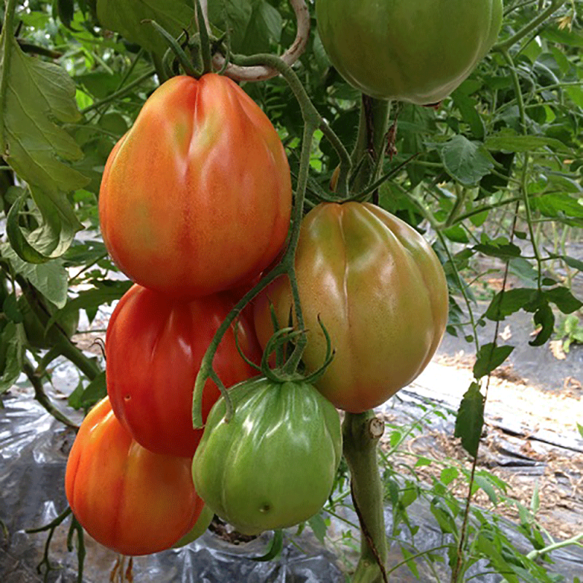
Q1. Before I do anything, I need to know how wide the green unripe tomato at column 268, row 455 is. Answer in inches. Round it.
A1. About 3 in, judging by the image.

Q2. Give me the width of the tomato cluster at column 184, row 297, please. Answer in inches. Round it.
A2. 7 in

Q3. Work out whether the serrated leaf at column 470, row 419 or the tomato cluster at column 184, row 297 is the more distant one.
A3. The serrated leaf sits farther back.

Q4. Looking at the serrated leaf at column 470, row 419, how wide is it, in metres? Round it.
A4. Roughly 0.02 m.

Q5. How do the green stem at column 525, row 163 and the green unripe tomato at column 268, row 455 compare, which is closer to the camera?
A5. The green unripe tomato is the nearer one.

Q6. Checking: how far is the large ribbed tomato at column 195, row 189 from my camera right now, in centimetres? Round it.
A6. Its depth is about 54 cm.

